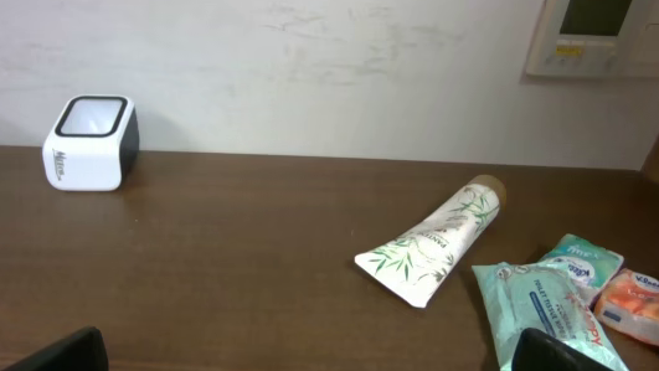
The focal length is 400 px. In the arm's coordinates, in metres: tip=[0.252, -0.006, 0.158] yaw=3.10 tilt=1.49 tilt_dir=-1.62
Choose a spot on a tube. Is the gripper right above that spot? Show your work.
Tube: at (432, 241)
Going straight down, the gripper lands: below the image
Gap right in the image: about 0.127 m
Gap up in the image: about 0.252 m
Image right, in the arm's axes = (cos(yaw), sin(yaw)) = (cos(3.10), sin(3.10)) = (-0.999, 0.042)
Image up, in the arm's axes = (-sin(yaw), cos(yaw)) = (-0.042, -0.999)
Move = gap right * image right + gap up * image up = 0.127 * (-0.999, 0.042) + 0.252 * (-0.042, -0.999) = (-0.137, -0.246) m
New position = tip + move = (0.252, -0.006) + (-0.137, -0.246) = (0.115, -0.252) m
Length of the move = sqrt((-0.137)^2 + (-0.246)^2) = 0.282 m
Lined up (within 0.02 m)? 0.282 >= 0.02, so no
